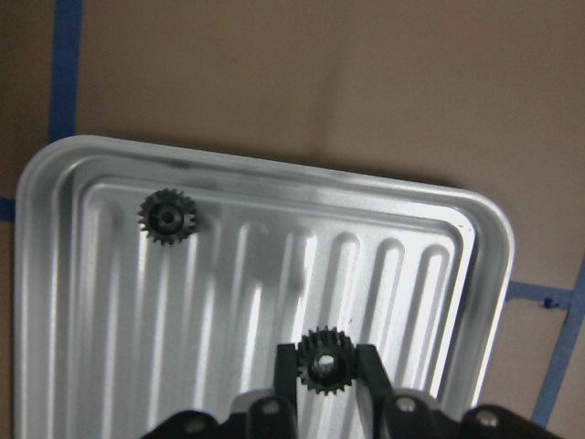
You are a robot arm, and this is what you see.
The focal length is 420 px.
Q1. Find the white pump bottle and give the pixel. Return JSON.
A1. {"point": null}

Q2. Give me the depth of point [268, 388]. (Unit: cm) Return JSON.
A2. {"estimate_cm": 12.7}

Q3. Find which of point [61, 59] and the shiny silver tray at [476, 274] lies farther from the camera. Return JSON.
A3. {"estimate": "shiny silver tray at [476, 274]"}

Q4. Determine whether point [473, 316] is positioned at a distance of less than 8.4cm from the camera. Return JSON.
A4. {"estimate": false}

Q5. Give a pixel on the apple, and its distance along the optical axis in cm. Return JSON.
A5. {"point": null, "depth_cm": null}

